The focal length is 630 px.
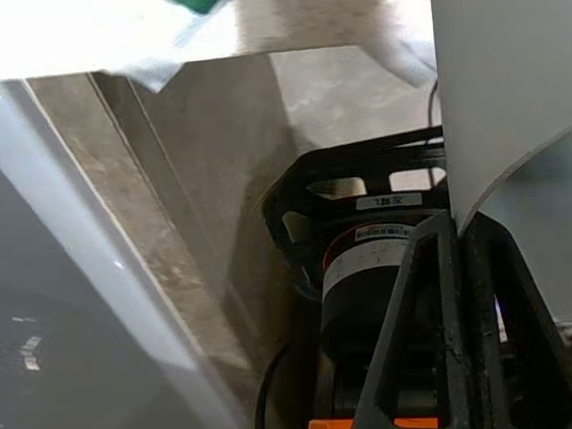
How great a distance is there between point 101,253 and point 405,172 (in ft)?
1.272

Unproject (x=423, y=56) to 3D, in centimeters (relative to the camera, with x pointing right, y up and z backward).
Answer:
(6.3, 7.1, -28.5)

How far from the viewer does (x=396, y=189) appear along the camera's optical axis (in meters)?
0.365

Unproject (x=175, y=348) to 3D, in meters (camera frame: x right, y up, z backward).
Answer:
(-0.128, -0.160, -0.783)

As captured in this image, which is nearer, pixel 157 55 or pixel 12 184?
pixel 157 55

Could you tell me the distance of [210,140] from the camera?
753mm

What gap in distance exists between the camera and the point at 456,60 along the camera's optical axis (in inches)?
5.36

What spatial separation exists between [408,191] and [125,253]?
0.380 m

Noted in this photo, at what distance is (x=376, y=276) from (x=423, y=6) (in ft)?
0.465

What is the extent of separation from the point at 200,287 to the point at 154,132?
174 millimetres

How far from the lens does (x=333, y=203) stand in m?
0.375

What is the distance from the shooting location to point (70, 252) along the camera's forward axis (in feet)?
2.163

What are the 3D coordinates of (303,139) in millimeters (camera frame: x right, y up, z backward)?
(33, 124, -1073)

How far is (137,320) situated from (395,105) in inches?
20.60

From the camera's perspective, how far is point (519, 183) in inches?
6.82

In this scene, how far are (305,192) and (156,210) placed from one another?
0.286 meters

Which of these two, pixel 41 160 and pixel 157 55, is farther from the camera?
pixel 41 160

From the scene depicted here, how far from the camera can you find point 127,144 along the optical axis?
58.4 cm

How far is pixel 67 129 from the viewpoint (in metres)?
0.571

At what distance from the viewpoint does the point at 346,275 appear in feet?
1.150
